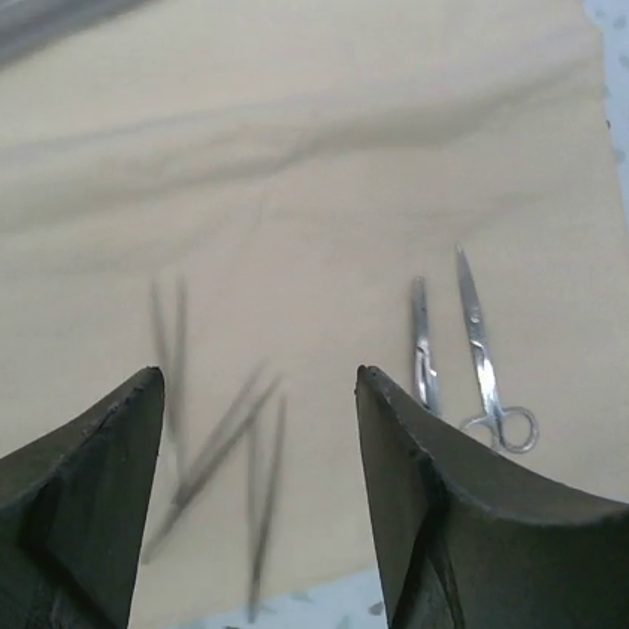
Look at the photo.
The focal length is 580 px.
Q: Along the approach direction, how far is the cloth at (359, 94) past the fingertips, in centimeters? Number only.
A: 24.2
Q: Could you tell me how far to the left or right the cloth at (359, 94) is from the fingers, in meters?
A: right by 0.050
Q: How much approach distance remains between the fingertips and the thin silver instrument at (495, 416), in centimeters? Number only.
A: 9.8
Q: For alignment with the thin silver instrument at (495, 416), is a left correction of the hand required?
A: No
